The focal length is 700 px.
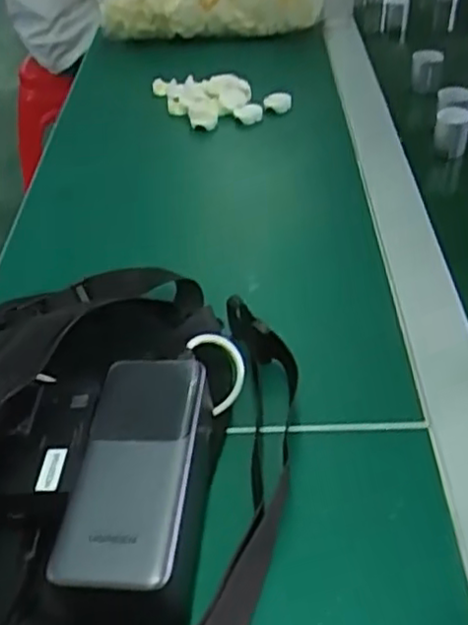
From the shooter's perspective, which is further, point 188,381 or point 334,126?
point 334,126

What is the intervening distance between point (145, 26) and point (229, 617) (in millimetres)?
753

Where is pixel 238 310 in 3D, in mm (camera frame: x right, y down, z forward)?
(3, -1, 449)

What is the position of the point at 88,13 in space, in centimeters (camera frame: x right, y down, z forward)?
(-28.0, -57.3, 135.0)

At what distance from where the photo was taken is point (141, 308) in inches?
17.37

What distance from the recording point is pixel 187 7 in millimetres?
854

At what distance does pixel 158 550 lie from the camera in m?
0.292

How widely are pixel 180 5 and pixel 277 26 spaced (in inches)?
4.74

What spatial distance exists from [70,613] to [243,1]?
2.277 ft

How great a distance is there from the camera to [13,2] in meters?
1.282

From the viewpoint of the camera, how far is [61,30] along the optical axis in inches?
54.55

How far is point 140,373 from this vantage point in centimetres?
37.2

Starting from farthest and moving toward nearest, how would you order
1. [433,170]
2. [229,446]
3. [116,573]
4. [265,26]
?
[265,26] → [433,170] → [229,446] → [116,573]

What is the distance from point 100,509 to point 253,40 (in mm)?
677

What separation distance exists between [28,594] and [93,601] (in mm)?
31

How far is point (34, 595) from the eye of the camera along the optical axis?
12.53 inches

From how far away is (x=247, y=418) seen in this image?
410 millimetres

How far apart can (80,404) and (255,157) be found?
1.286ft

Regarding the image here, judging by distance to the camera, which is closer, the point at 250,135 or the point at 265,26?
the point at 250,135

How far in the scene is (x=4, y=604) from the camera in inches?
12.23

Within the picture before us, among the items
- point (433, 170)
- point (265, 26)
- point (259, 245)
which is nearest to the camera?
point (433, 170)

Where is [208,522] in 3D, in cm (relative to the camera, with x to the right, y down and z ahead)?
(-1.4, 11.4, 37.9)
